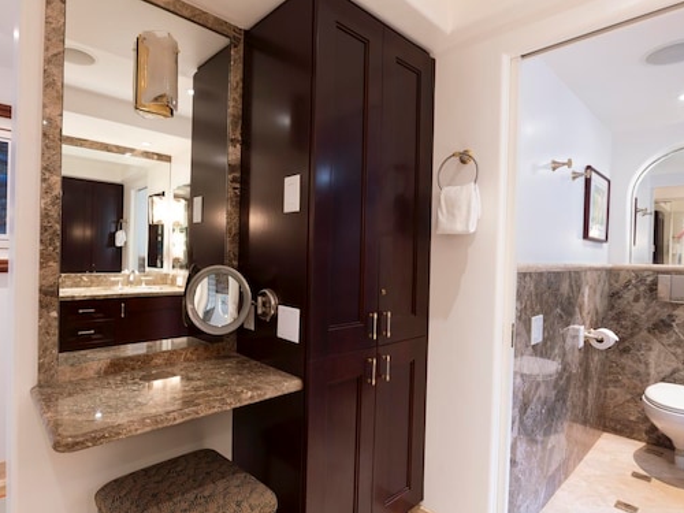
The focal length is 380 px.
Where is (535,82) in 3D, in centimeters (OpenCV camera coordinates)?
(97, -88, 200)

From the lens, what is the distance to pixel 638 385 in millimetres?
3024

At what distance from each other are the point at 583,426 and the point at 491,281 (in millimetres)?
1746

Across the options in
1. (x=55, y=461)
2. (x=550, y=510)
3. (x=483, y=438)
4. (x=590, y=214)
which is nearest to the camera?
(x=55, y=461)

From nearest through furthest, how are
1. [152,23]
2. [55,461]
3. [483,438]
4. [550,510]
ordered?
[55,461], [152,23], [483,438], [550,510]

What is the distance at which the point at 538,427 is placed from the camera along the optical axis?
202cm

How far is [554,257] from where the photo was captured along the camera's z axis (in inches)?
88.0

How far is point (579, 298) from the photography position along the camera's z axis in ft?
8.38

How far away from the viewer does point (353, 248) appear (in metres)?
1.53

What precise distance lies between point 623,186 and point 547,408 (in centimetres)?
222

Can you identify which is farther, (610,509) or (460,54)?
(610,509)

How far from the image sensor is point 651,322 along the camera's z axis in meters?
2.98

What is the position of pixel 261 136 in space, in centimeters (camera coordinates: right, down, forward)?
(-34, -50, 157)

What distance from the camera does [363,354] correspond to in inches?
62.0

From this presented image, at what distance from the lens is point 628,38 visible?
204 centimetres

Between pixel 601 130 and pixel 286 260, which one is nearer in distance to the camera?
pixel 286 260

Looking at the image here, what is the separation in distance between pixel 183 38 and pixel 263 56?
33 cm

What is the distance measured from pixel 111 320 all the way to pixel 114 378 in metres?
0.22

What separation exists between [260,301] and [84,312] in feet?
2.07

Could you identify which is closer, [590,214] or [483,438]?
[483,438]

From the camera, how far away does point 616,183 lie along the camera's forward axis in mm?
3363

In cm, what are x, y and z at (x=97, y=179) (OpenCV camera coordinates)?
(-93, -29, 138)

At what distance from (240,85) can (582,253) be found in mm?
2428
